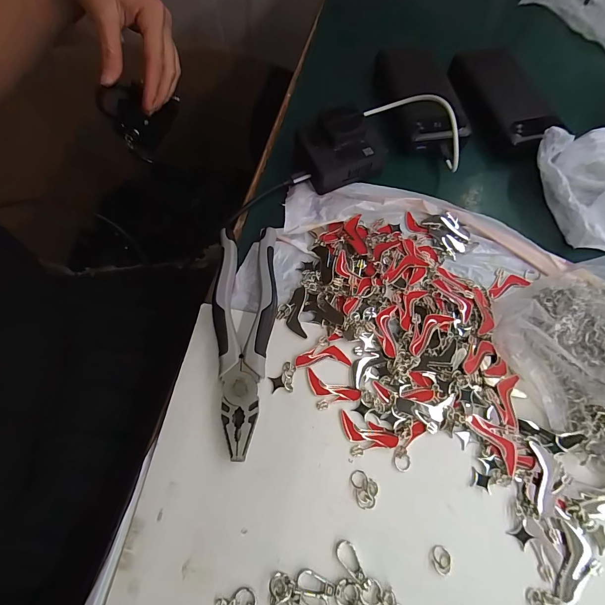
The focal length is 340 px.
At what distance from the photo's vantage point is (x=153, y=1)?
11.43 inches

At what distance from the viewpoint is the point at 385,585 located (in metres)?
0.23

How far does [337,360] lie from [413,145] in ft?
0.82

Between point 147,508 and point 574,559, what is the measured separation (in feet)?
0.97

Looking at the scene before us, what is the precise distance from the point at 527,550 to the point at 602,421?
4.09 inches

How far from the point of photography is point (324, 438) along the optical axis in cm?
26.6

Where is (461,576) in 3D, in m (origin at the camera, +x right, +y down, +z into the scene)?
(0.106, 0.183, 0.234)

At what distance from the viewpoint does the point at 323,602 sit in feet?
0.74

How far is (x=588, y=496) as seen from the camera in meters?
0.25

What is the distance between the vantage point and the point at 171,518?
243 millimetres

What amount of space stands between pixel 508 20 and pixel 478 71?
0.801 feet

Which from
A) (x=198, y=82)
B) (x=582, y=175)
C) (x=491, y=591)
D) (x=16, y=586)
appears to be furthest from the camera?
(x=198, y=82)

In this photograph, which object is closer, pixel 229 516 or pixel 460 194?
pixel 229 516

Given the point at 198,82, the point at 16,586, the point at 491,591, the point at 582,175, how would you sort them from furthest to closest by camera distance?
the point at 198,82 > the point at 582,175 > the point at 16,586 > the point at 491,591

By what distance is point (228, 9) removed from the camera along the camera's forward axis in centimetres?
81.6

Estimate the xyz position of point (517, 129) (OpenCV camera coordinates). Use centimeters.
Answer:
(22.9, -18.6, 36.2)

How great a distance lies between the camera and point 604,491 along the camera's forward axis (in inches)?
9.71

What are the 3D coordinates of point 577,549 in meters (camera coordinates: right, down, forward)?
(0.186, 0.167, 0.239)

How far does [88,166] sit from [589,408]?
1051mm

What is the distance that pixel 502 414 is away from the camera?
26.8 cm

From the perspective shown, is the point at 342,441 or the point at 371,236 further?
the point at 371,236

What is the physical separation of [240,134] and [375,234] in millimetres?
689

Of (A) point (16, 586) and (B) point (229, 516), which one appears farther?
(A) point (16, 586)
